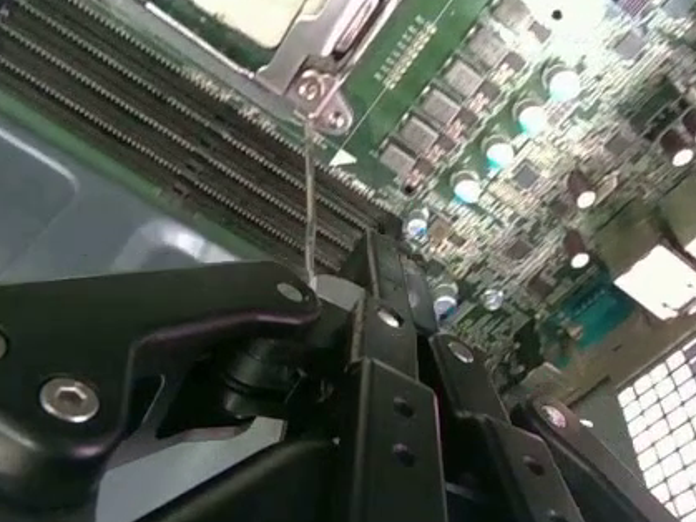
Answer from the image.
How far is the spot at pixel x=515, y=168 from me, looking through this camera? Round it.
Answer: About 0.21 m from the camera.
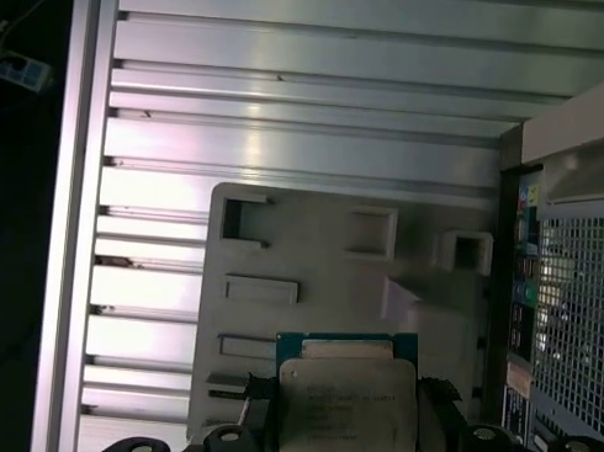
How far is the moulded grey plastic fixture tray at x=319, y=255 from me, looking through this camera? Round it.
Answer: About 0.38 m from the camera.
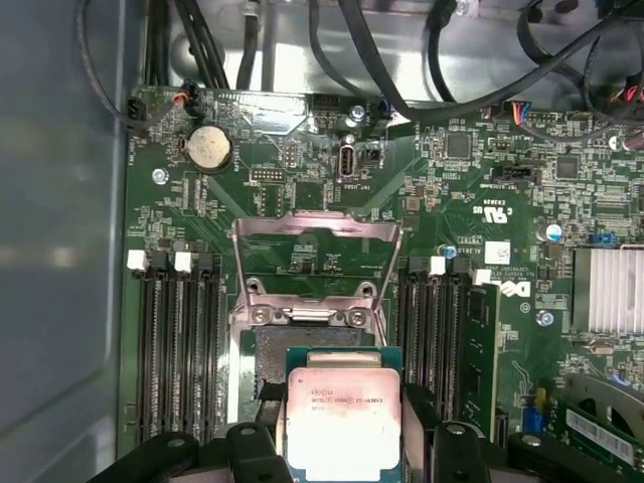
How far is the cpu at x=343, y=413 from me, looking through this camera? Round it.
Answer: About 0.15 m from the camera.
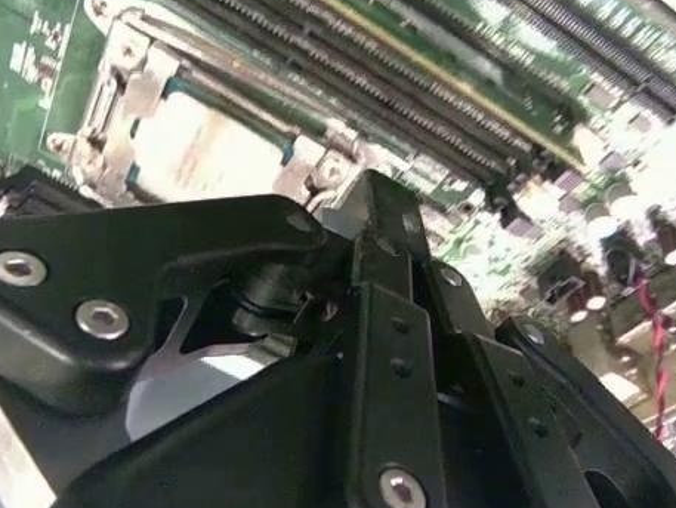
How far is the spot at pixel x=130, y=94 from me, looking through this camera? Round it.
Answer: About 0.18 m from the camera.
